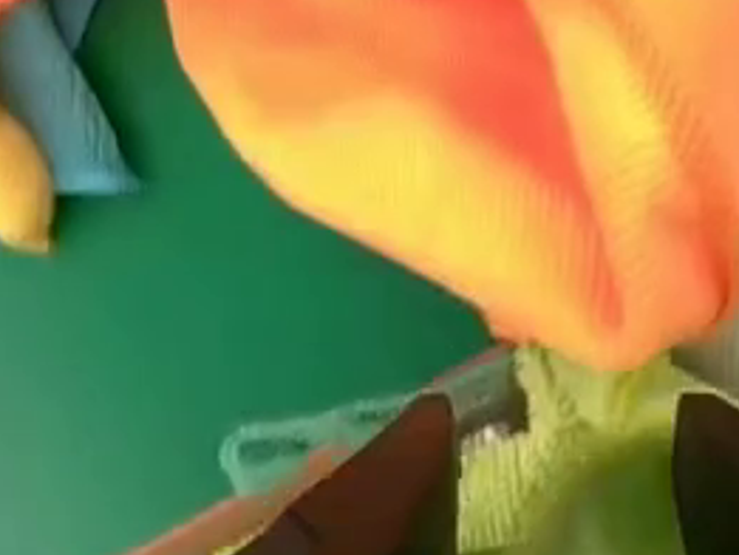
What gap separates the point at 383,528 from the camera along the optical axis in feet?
0.231

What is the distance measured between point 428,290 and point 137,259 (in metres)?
0.091

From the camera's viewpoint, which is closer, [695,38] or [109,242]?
[695,38]

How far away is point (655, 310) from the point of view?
0.412 ft

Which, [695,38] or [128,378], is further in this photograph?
[128,378]

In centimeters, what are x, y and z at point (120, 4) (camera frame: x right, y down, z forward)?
(-7.3, -8.1, 28.5)

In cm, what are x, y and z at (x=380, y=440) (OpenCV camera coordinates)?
(0.1, 1.6, 8.9)

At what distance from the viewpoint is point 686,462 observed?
10.0 centimetres

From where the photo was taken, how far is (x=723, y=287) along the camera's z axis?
5.18 inches

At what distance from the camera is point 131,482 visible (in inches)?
11.31

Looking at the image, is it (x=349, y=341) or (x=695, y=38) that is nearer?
(x=695, y=38)

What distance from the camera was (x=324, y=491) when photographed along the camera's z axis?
7.8 cm

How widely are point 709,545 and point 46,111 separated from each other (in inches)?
9.21

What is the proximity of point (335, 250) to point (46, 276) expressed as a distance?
96 millimetres

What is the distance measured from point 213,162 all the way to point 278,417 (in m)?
0.076

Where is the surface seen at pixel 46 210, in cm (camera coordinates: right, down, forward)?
(-9.3, -1.9, 28.3)

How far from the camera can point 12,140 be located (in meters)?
0.272

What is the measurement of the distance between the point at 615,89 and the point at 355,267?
0.450 ft

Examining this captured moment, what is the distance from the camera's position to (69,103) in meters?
0.275

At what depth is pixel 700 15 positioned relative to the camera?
0.143 metres

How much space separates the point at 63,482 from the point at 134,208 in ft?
0.288
